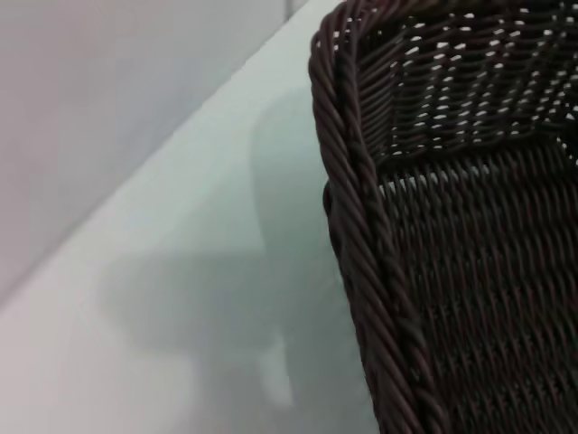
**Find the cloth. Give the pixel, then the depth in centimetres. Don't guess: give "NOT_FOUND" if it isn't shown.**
NOT_FOUND

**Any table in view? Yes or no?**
Yes.

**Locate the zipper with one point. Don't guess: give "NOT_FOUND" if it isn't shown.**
NOT_FOUND

